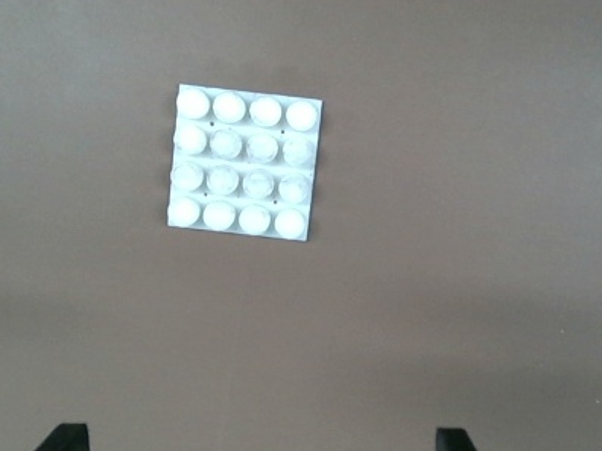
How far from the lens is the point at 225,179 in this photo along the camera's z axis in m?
0.52

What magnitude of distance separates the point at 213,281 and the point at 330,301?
0.359 ft

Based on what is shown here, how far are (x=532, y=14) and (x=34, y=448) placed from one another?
61.3 cm

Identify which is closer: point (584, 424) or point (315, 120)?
point (315, 120)

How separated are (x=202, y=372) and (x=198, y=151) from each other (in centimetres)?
20.7

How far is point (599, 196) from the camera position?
52.7cm

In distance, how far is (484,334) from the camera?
21.43 inches

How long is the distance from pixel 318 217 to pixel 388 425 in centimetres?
20.9

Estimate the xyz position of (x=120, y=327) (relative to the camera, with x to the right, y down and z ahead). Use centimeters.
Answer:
(-16.8, 9.5, 55.1)

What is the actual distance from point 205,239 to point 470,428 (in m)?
0.31

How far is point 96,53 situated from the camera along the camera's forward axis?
1.715ft

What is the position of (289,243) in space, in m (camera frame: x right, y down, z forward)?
(-0.010, 0.017, 0.539)

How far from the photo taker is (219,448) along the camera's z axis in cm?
56.2

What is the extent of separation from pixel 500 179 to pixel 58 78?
1.336ft

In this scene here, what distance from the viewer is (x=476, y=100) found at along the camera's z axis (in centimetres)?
52.1

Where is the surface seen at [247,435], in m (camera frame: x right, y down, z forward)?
(-0.051, 0.200, 0.560)

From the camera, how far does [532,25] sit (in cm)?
51.2

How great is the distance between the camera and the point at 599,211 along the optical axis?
1.736ft

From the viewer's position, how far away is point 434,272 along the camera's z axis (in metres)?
0.54

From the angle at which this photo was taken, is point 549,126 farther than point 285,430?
No
